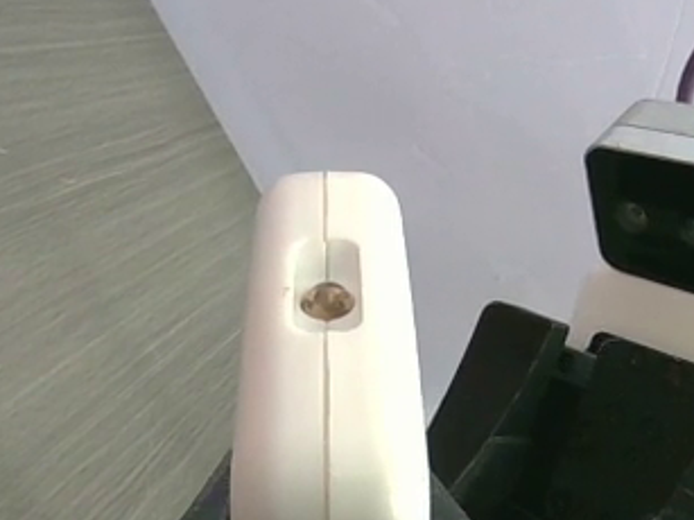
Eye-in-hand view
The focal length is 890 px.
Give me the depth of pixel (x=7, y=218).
approx. 48 centimetres
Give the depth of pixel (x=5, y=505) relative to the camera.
approx. 38 centimetres
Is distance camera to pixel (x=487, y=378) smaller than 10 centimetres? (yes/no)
no
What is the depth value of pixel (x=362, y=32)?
approx. 75 centimetres
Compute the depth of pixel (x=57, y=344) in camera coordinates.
approx. 46 centimetres
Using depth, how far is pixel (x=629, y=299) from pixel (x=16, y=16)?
approx. 47 centimetres
